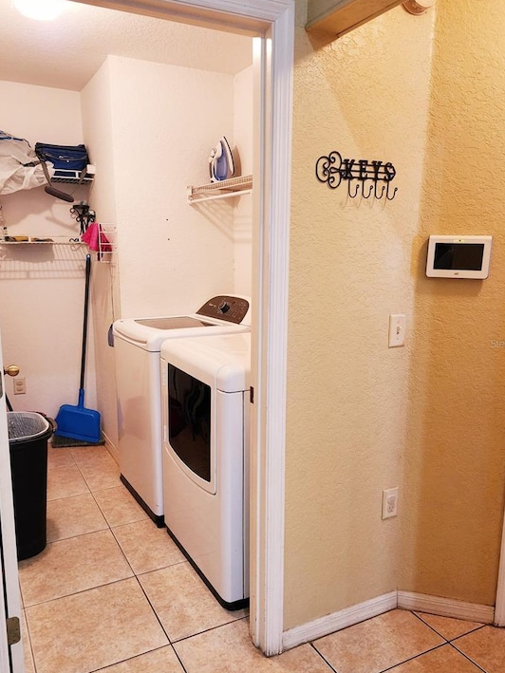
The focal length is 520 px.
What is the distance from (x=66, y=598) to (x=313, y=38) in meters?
2.24

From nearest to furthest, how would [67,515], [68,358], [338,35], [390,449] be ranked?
1. [338,35]
2. [390,449]
3. [67,515]
4. [68,358]

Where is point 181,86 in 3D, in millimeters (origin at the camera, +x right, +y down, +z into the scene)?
(-412, -1448, 3047)

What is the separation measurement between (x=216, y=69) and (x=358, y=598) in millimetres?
2851

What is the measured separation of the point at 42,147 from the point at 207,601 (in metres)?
2.79

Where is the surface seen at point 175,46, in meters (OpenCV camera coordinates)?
(-0.40, -1.49, 2.71)

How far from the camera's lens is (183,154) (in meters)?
3.13

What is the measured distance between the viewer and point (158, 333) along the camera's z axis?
2.53 meters

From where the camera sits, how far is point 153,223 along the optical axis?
10.2 ft

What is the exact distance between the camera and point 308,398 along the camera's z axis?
1.76 meters

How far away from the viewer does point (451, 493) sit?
197 centimetres

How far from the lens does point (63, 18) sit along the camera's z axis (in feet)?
7.68

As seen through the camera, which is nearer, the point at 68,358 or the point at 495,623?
the point at 495,623

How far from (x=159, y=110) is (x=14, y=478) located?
213 centimetres

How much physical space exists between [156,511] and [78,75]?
2.60 meters

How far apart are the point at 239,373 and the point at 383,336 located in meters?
0.53

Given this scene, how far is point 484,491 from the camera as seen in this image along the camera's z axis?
193cm

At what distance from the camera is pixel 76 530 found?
2628 mm

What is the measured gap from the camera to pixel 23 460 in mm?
2220

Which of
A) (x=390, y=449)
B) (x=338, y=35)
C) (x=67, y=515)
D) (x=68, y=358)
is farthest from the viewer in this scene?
(x=68, y=358)

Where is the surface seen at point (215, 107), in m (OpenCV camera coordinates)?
(-0.22, -1.38, 3.18)

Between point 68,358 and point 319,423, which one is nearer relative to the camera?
point 319,423
